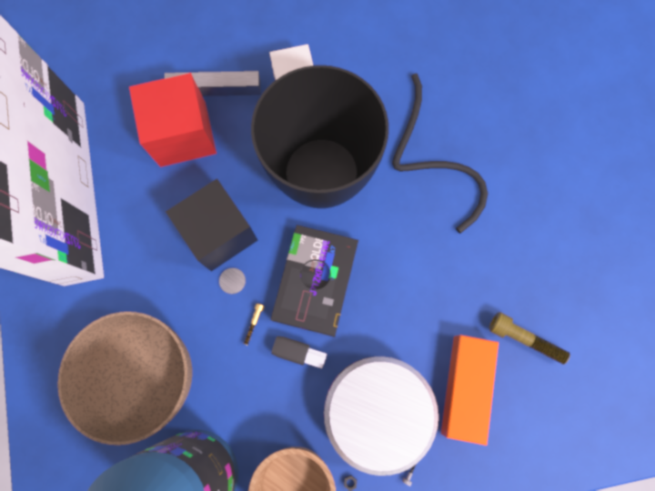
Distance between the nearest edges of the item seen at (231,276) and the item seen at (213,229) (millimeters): 6 millimetres
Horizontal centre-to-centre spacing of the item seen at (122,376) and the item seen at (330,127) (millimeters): 229 millimetres
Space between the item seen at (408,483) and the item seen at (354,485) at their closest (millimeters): 35 millimetres
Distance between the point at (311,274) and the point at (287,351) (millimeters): 66 millimetres
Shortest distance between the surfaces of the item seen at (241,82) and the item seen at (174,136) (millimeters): 7 millimetres
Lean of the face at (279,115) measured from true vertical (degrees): 9°
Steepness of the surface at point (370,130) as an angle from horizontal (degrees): 81°
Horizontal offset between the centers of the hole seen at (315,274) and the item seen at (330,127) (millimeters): 93 millimetres
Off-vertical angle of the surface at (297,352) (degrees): 90°
